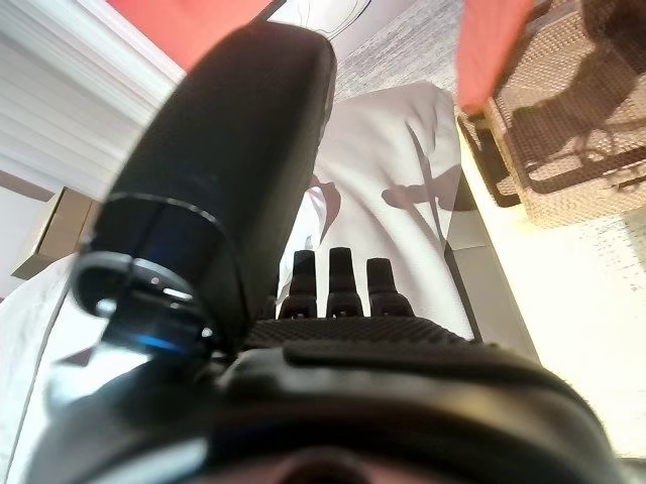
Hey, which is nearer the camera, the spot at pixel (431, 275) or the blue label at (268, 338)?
not found
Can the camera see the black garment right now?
no
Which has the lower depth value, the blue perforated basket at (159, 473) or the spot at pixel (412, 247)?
not in view
